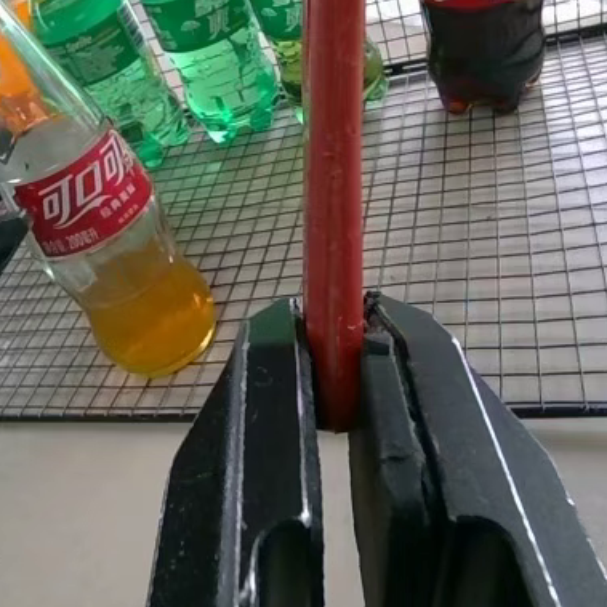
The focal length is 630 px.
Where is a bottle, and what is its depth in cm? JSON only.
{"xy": [63, 167], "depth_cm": 23.4}
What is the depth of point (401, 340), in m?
0.080
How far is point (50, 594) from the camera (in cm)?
22.5
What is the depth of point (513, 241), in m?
0.269
